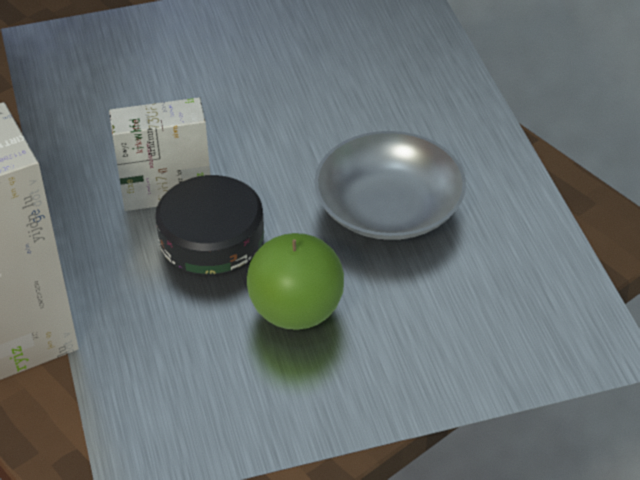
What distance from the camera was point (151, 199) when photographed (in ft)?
3.724

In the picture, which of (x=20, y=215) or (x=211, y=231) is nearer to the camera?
(x=20, y=215)

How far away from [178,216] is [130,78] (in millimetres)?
224

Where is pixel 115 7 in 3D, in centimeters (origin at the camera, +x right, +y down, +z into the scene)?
(-19.7, -22.4, 133.4)

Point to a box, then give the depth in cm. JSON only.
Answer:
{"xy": [158, 148], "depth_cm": 109.7}

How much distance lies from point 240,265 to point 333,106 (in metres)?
0.211

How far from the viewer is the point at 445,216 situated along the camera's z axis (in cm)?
109.3

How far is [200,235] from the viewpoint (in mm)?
1071

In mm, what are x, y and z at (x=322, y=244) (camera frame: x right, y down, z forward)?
(2, 3, 1027)

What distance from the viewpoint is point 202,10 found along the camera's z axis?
4.358 ft

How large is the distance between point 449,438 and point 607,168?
21.88 inches

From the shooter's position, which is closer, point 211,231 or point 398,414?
point 398,414

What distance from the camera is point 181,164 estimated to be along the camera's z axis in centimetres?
111.4

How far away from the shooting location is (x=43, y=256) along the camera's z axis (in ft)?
3.140

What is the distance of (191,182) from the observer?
111.2 centimetres

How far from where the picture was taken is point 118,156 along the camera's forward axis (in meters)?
1.095

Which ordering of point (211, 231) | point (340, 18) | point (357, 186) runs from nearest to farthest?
point (211, 231)
point (357, 186)
point (340, 18)

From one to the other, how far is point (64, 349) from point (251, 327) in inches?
5.54
